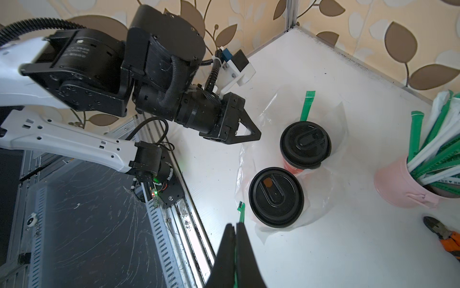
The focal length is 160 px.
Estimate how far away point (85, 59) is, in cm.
16.1
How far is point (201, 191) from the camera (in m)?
0.478
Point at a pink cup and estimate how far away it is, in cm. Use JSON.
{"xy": [396, 186], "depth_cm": 32.9}
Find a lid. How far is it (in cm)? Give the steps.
Position in the image: (275, 189)
Edges: (256, 216), (295, 178)
Size in pixels = sqrt((295 - 256)^2 + (216 - 178)^2) = 54 px
Real size: about 8.6 cm
Distance from the camera = focal length * real size / size in pixels = 160 * 8.6 / 54 = 25.5 cm
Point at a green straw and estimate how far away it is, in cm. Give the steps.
Position in the image: (417, 115)
Edges: (414, 157), (418, 110)
Size in pixels = sqrt((418 - 414)^2 + (157 - 110)^2) = 47 px
Real size: about 8.1 cm
Distance from the camera = focal length * real size / size in pixels = 160 * 8.1 / 47 = 27.6 cm
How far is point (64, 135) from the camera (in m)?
0.308
